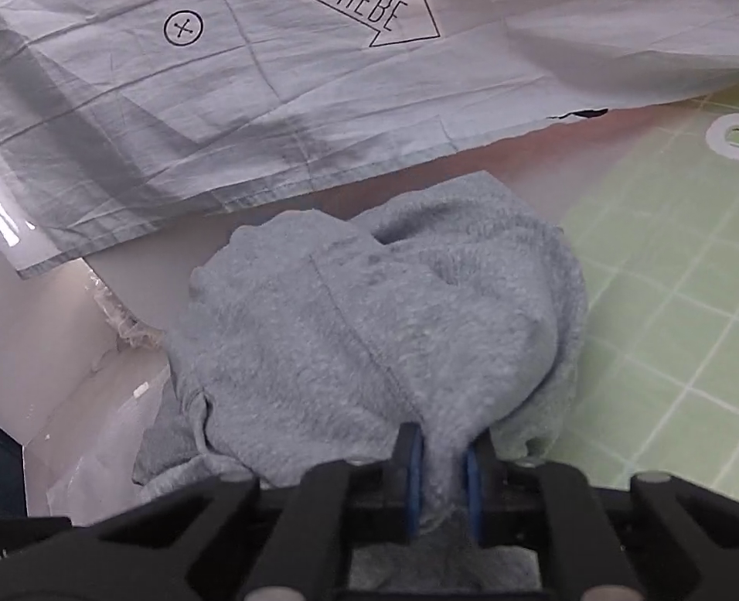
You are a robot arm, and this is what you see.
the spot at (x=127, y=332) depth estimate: 505 mm
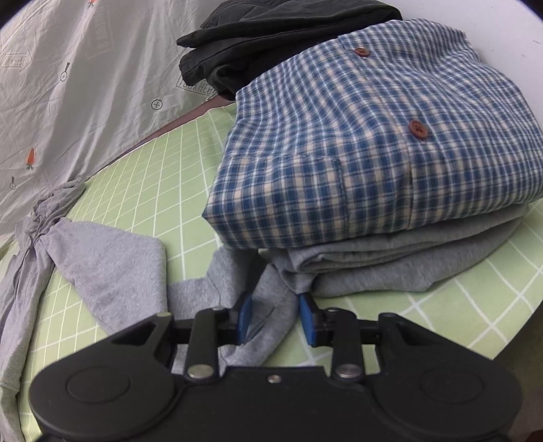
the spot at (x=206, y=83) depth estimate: 543 mm
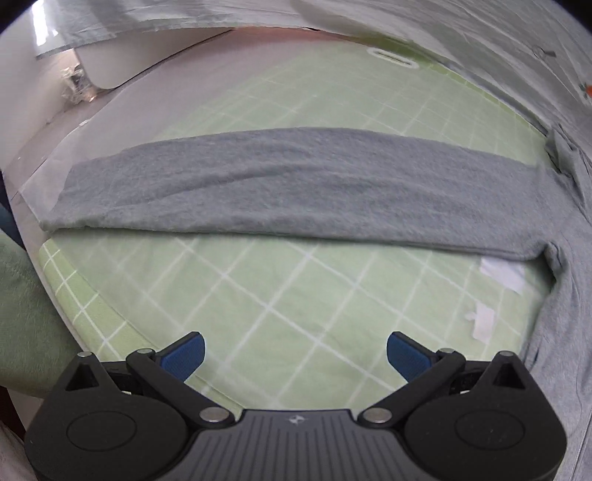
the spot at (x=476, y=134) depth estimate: 281 mm
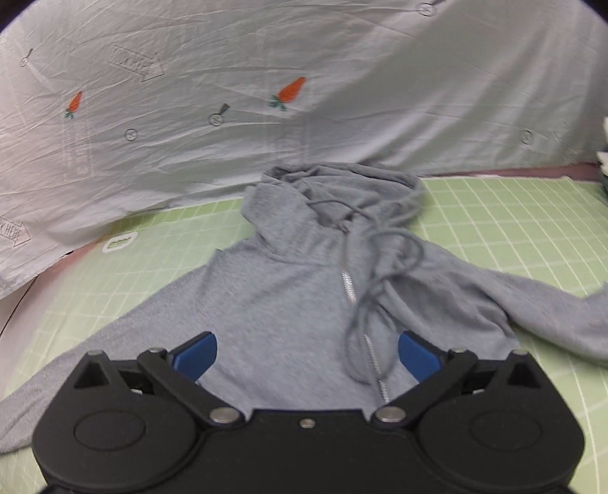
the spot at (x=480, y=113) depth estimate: 385 mm
